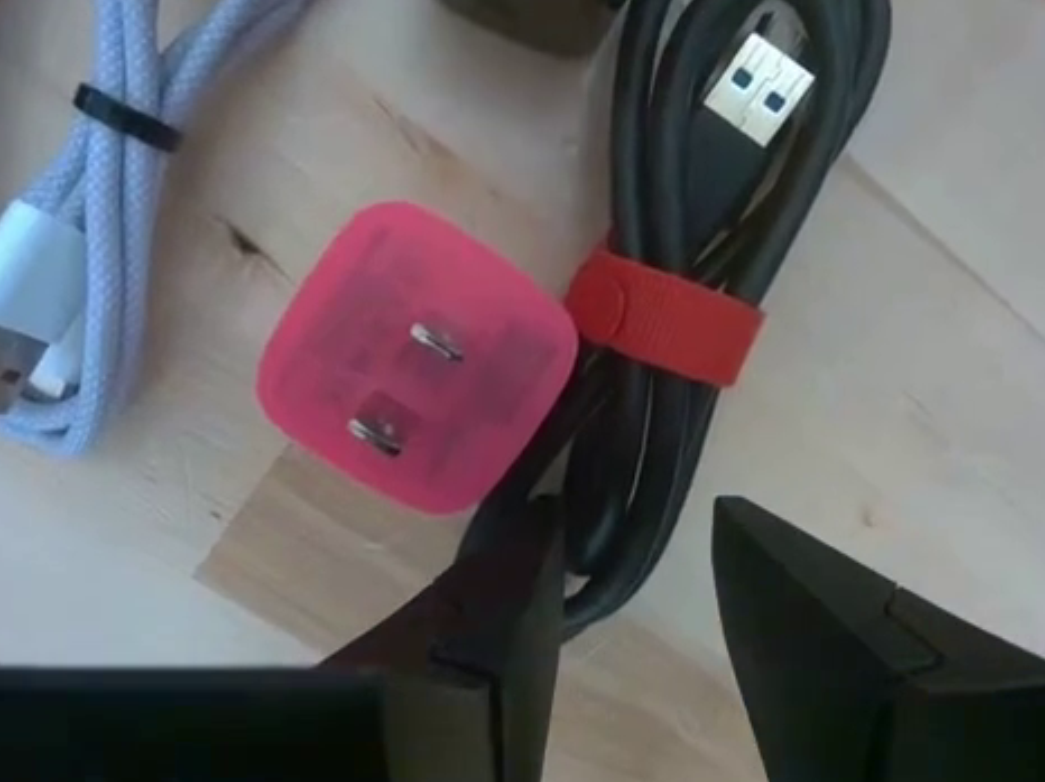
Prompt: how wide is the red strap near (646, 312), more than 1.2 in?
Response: No.

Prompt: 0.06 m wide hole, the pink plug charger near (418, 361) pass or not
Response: Yes.

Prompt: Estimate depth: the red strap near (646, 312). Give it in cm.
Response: The red strap near (646, 312) sits about 10.7 cm away.

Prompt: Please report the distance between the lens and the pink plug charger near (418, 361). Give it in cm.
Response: Maybe 9.3 cm.

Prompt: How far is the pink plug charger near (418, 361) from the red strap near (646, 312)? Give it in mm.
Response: Around 35 mm, point to point.

